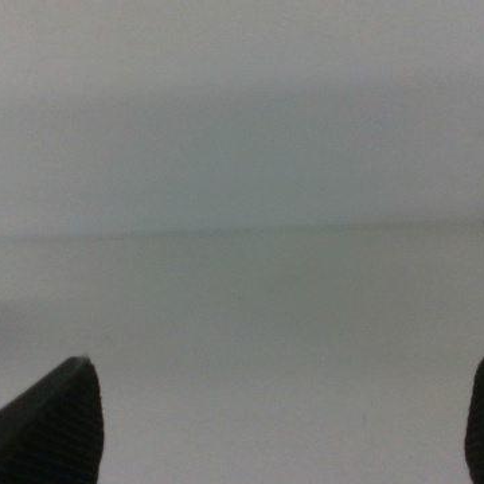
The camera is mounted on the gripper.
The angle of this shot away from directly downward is 48 degrees.
